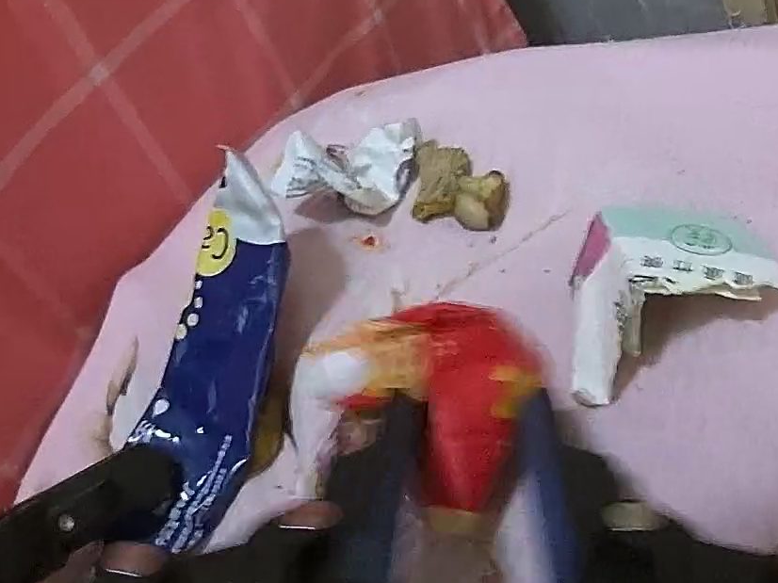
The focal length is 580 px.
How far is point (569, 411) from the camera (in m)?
0.123
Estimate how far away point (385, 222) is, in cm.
21.0
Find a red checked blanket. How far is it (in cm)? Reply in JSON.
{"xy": [89, 24], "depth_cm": 24.4}
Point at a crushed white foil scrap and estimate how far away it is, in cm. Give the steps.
Location: (353, 174)
Endpoints: (283, 149), (412, 173)
Size in the image = √((412 − 283)² + (173 − 149)²) = 131 px
Actual size ≈ 5.1 cm
Distance = focal length × actual size / size in the image = 580 × 5.1 / 131 = 22.6 cm
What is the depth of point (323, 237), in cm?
21.2
